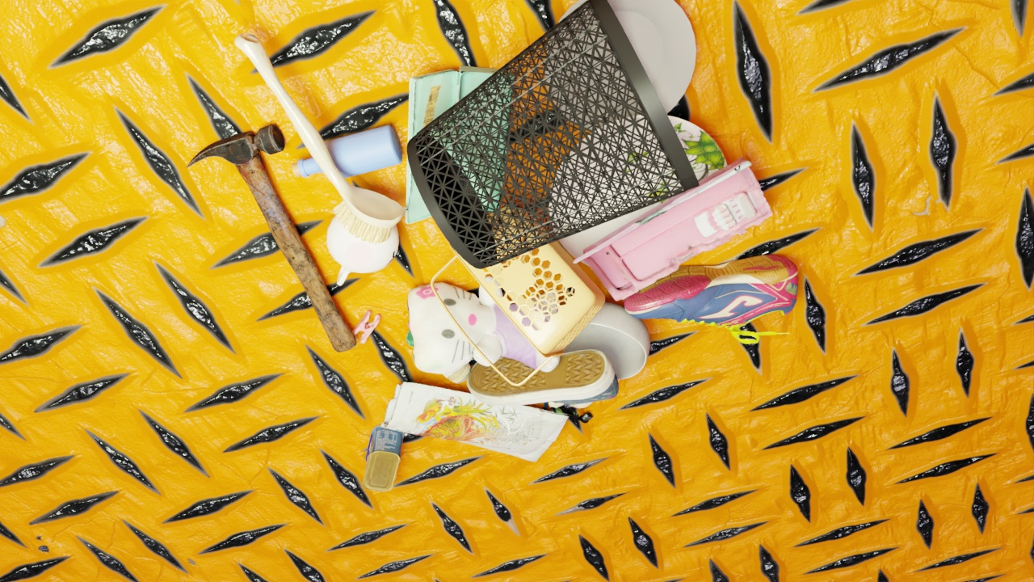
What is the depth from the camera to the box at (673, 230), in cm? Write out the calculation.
Edges: (596, 276), (759, 184)
Physical size parallel to the image plane ≈ 23.2 cm
Size in pixels = √((759 − 596)² + (276 − 184)²) = 187 px
Focal length ≈ 740 px
Depth = focal length × physical size / size in pixels = 740 × 23.2 / 187 = 91.8 cm
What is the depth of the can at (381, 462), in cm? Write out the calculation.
Edges: (386, 428), (377, 491)
Physical size parallel to the image plane ≈ 10.3 cm
Size in pixels = √((386 − 377)² + (491 − 428)²) = 64 px
Depth = focal length × physical size / size in pixels = 740 × 10.3 / 64 = 119.1 cm
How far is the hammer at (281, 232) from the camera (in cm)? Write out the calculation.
Edges: (202, 149), (356, 345)
Physical size parallel to the image plane ≈ 32.6 cm
Size in pixels = √((356 − 202)² + (345 − 149)²) = 249 px
Depth = focal length × physical size / size in pixels = 740 × 32.6 / 249 = 96.9 cm
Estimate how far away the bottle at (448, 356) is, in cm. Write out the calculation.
Edges: (413, 356), (472, 357)
Physical size parallel to the image plane ≈ 8.7 cm
Size in pixels = √((472 − 413)² + (357 − 356)²) = 59 px
Depth = focal length × physical size / size in pixels = 740 × 8.7 / 59 = 109.1 cm
